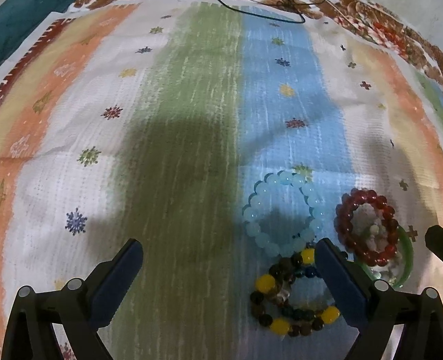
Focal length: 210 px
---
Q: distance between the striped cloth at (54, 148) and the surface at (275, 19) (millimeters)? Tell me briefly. Close to 416 millimeters.
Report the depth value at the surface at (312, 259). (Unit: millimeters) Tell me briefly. The depth is 142 millimeters.
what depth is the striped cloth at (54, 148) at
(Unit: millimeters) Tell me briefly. It's 162 millimeters away.
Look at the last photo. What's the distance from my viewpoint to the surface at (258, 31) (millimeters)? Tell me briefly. Estimated at 278 millimeters.
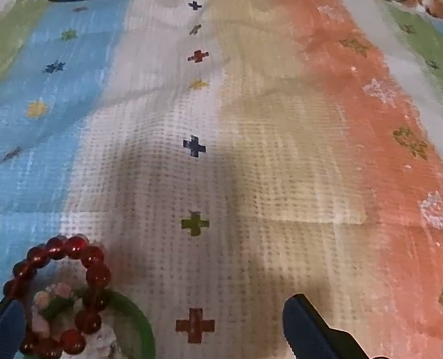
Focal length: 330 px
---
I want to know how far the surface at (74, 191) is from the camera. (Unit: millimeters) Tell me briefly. The depth is 192 millimeters.
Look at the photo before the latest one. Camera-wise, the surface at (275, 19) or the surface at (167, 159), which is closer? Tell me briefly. The surface at (167, 159) is nearer.
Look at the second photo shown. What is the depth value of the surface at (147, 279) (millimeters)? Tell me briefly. Close to 166 millimeters.
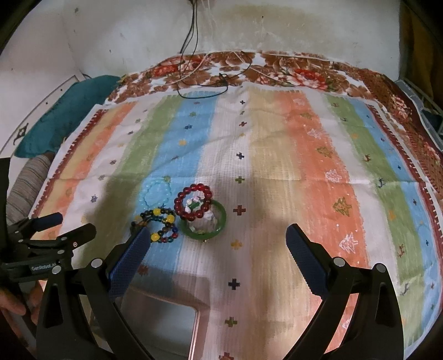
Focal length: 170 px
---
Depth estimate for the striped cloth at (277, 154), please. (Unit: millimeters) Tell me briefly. I'd say 326 millimeters.
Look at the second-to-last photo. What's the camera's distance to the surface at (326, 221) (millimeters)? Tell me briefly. About 196 millimeters from the camera.
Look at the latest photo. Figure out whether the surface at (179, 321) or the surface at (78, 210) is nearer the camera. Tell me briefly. The surface at (179, 321), it seems.
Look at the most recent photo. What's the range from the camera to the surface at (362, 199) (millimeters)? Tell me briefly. Looks like 244 millimeters.
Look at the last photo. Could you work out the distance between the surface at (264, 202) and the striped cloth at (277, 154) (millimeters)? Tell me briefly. Estimated: 112 millimeters.
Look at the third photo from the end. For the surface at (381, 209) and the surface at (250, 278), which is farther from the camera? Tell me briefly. My answer is the surface at (381, 209).
